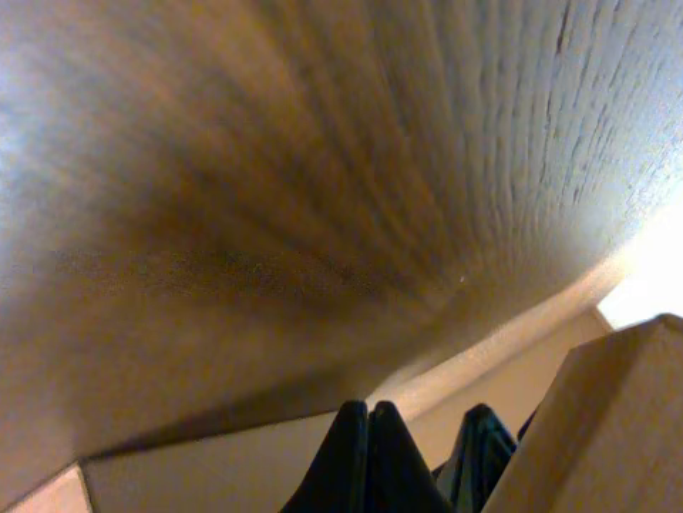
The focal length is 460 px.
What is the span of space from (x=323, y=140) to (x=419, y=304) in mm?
107

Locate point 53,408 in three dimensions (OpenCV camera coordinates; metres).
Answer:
(-0.053, 0.028, 0.089)

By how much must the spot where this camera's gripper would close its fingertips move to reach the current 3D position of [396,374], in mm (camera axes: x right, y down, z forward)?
(25, 32, 163)

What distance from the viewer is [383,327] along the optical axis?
0.161 metres

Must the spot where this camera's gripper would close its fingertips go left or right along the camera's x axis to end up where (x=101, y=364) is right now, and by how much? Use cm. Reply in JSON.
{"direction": "left", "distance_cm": 4.8}

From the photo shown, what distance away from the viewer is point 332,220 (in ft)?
0.265

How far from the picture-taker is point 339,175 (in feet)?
0.232

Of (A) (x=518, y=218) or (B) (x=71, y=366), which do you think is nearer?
(B) (x=71, y=366)

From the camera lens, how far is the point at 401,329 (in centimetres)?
17.7

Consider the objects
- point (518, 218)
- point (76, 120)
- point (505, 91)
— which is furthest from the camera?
point (518, 218)

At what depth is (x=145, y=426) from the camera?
0.122 metres

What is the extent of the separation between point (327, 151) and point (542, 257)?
6.59 inches

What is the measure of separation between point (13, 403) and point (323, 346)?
8.0cm

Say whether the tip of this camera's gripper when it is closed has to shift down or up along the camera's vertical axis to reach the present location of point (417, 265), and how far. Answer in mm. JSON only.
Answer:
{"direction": "up", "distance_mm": 31}

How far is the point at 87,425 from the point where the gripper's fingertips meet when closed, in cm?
6.1

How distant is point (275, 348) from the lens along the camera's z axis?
12.2 cm

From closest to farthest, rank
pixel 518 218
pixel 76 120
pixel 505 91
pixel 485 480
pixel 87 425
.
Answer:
pixel 76 120, pixel 505 91, pixel 87 425, pixel 518 218, pixel 485 480

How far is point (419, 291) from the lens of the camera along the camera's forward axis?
146 mm

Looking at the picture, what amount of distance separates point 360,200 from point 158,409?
76 mm

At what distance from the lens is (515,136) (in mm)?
90

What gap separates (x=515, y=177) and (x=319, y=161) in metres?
0.062

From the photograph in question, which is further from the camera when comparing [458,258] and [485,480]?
[485,480]

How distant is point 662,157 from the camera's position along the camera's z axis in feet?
0.545

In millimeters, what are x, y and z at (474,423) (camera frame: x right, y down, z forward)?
(79, 98, 266)

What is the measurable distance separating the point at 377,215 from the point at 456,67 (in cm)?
3.2

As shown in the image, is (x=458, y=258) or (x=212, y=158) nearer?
(x=212, y=158)

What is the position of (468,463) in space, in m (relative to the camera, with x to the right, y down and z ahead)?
(0.075, 0.121, 0.264)
